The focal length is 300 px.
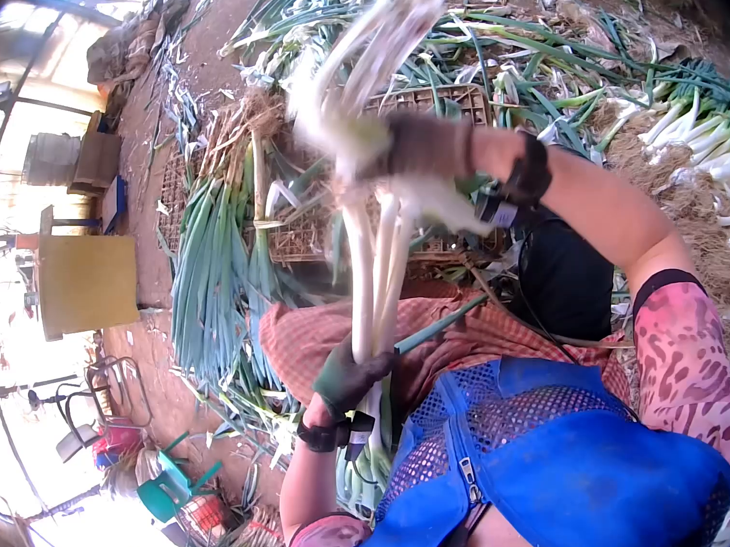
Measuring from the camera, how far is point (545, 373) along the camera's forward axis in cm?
27.4

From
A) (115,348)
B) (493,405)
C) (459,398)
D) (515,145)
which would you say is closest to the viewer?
(515,145)

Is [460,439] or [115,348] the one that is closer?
[460,439]

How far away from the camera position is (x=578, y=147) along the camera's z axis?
64.8 cm

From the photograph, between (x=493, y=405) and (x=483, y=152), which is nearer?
(x=483, y=152)

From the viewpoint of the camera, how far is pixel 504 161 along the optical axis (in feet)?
0.73

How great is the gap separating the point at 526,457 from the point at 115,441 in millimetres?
2918

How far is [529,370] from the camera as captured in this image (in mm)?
293

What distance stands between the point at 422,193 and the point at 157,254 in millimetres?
1653

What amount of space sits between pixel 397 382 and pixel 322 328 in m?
0.16

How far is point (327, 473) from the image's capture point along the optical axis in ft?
1.07

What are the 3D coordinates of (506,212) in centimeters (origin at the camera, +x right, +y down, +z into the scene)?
(13.9, -6.1, 26.3)

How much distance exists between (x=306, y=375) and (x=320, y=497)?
0.20 m

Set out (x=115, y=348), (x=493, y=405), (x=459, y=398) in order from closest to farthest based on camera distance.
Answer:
1. (x=493, y=405)
2. (x=459, y=398)
3. (x=115, y=348)

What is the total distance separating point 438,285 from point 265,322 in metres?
0.45

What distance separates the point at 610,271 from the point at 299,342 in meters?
0.52

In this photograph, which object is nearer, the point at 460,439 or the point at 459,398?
the point at 460,439

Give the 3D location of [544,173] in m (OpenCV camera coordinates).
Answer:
(0.155, -0.088, 0.212)

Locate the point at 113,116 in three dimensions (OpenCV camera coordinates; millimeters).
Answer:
(-2250, -1457, 1642)

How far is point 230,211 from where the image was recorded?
2.479ft

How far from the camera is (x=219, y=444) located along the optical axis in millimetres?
1249

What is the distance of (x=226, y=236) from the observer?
74.7 cm

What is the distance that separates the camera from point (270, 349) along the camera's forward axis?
0.48 metres
